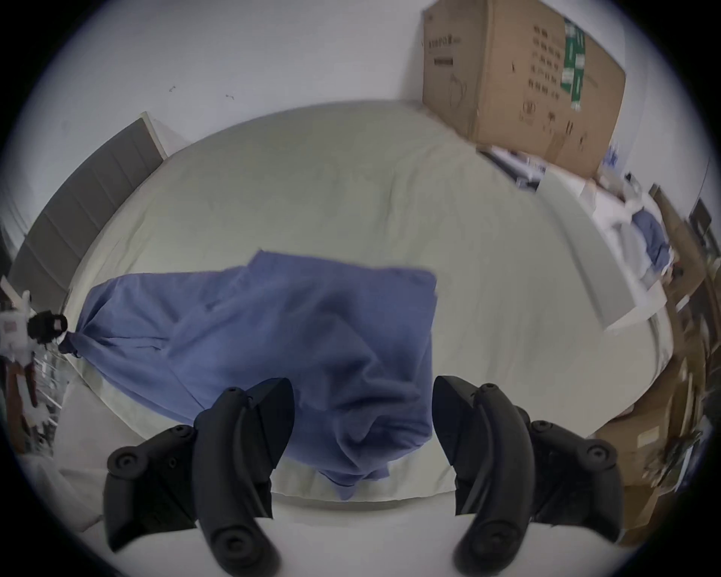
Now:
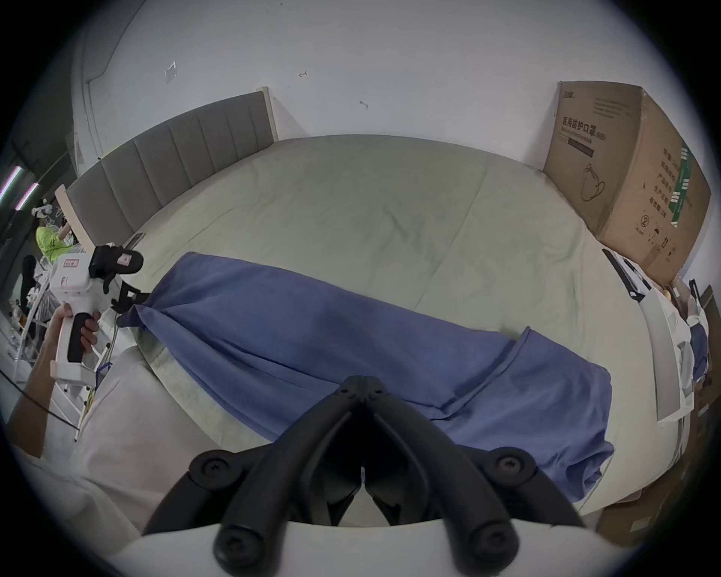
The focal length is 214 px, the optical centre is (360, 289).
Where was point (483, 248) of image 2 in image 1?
[280, 191]
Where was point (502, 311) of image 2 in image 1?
[275, 244]
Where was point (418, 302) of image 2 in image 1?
[202, 263]
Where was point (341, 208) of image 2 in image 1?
[180, 207]
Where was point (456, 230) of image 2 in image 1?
[261, 186]
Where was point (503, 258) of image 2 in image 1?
[299, 193]
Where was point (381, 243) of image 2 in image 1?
[194, 225]
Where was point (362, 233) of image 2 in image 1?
[185, 222]
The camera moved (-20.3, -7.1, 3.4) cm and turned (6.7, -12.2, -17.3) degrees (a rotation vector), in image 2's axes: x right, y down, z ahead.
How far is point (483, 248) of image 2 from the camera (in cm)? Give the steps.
Same point in image 1: (280, 191)
Lens distortion: too large to triangulate
Estimated depth ≈ 29.2 cm
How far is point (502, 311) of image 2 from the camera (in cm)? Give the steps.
Same point in image 1: (275, 244)
Lens distortion: too large to triangulate
Estimated depth ≈ 22.0 cm
